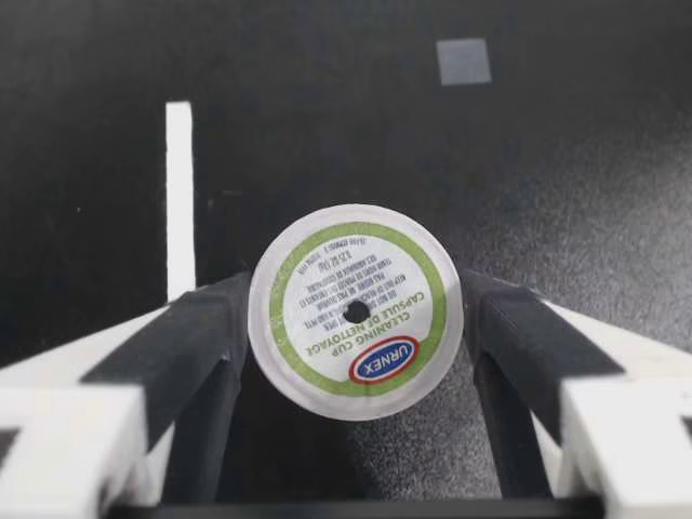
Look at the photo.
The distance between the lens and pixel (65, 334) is 22.2 centimeters.
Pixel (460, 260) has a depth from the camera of 23.4 centimeters.
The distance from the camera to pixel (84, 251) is 23.0 centimeters.
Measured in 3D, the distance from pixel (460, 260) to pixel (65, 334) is 13.1 centimeters.
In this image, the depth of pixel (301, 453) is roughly 21.4 centimeters.
